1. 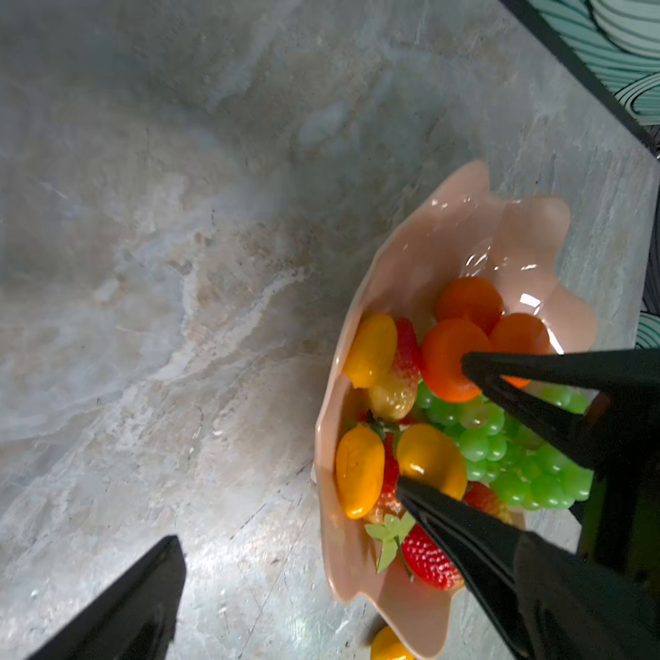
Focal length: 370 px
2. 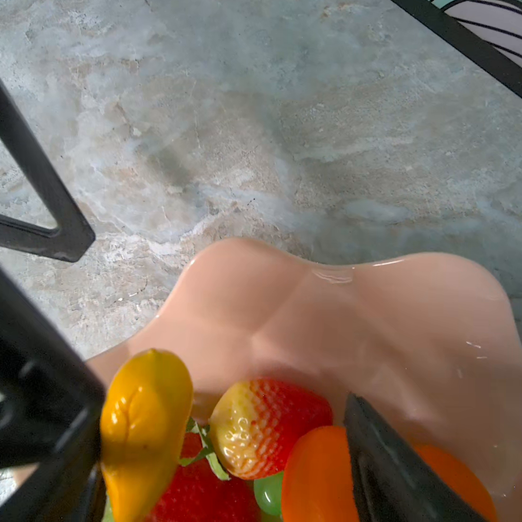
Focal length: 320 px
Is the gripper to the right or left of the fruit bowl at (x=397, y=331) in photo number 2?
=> left
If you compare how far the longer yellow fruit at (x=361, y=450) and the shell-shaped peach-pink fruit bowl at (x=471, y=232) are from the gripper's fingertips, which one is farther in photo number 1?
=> shell-shaped peach-pink fruit bowl
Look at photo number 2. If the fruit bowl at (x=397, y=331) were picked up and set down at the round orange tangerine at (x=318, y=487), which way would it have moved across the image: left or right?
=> left
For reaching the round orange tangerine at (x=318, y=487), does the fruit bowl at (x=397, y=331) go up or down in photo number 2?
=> down
